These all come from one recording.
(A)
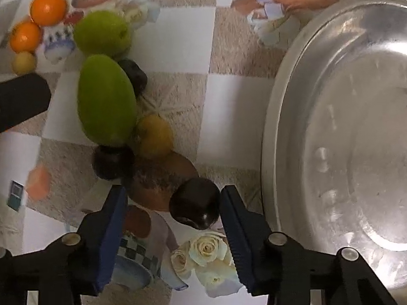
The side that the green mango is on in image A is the left.
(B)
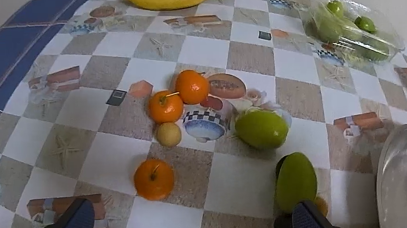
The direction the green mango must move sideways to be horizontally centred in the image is left.
